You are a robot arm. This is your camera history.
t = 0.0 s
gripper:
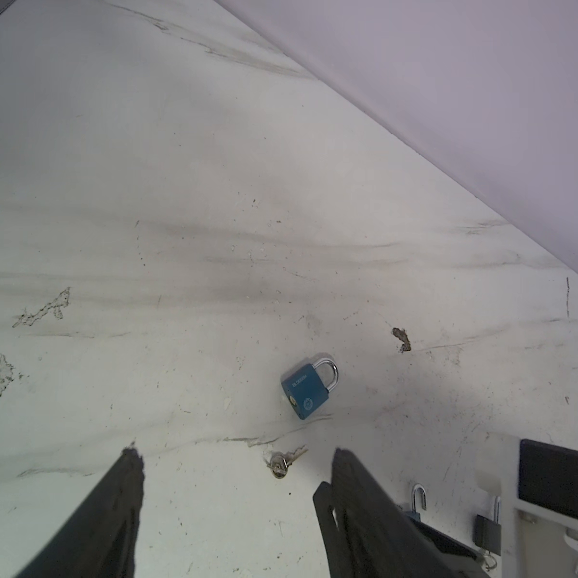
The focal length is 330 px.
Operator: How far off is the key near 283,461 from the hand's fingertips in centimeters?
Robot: About 23.6cm.
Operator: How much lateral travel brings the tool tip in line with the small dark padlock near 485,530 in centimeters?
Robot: Right 26.5cm.
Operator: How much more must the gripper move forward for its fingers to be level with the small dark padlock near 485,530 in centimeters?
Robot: About 13.8cm.
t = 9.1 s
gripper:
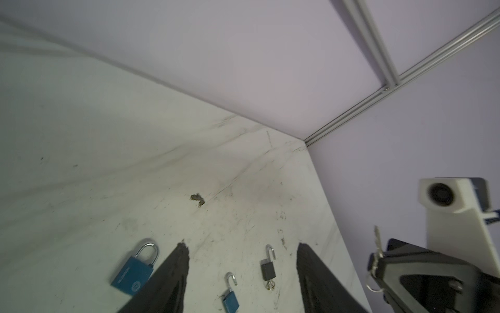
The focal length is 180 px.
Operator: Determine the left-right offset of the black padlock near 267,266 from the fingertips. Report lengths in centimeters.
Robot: Right 5.1cm.
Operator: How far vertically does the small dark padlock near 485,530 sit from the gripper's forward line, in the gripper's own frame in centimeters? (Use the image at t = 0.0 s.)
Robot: Down 29.1cm.
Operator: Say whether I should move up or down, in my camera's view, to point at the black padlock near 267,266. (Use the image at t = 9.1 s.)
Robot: Down.
